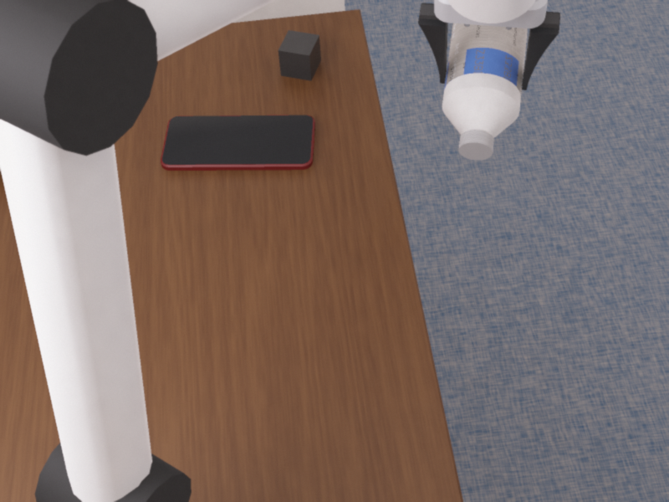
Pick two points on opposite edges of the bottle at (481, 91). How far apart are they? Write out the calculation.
Real size ~ 6.8 cm
Endpoints: (444, 88), (520, 96)
Size in pixels = sqrt((520 - 444)**2 + (96 - 88)**2) = 76 px
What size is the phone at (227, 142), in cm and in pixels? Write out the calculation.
Real size ~ 15.3 cm
Endpoints: (164, 143), (313, 142)
Size in pixels = sqrt((313 - 164)**2 + (143 - 142)**2) = 149 px
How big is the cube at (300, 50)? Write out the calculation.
Real size ~ 4.9 cm
Endpoints: (296, 78), (303, 33)
Size in pixels = sqrt((303 - 296)**2 + (78 - 33)**2) = 46 px
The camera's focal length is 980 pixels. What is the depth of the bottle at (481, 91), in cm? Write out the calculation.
Distance from the camera = focal length * real size / size in pixels = 980 * 6.8 / 76 = 87.7 cm
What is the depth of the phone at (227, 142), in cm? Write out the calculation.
Distance from the camera = focal length * real size / size in pixels = 980 * 15.3 / 149 = 100.6 cm
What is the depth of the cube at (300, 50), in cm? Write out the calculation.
Distance from the camera = focal length * real size / size in pixels = 980 * 4.9 / 46 = 104.4 cm
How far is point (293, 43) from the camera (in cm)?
105.4
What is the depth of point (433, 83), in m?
2.17
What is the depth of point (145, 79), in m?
0.41
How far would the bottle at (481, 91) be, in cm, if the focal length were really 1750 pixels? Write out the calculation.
Distance from the camera = focal length * real size / size in pixels = 1750 * 6.8 / 76 = 156.6 cm
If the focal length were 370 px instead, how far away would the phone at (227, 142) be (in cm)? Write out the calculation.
Distance from the camera = focal length * real size / size in pixels = 370 * 15.3 / 149 = 38.0 cm
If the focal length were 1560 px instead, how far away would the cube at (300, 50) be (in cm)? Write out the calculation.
Distance from the camera = focal length * real size / size in pixels = 1560 * 4.9 / 46 = 166.2 cm
